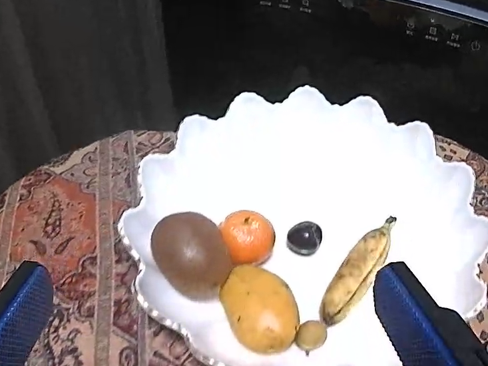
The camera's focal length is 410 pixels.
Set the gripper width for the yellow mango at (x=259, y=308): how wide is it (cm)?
Around 4.8cm
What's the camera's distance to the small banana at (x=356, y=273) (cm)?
Around 28.0cm
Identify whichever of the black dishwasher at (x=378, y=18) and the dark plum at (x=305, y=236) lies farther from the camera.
The black dishwasher
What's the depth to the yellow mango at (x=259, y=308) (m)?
Around 0.256m
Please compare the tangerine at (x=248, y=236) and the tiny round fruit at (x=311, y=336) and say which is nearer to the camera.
The tiny round fruit
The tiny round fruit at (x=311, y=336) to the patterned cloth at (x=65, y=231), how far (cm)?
Around 24.2cm
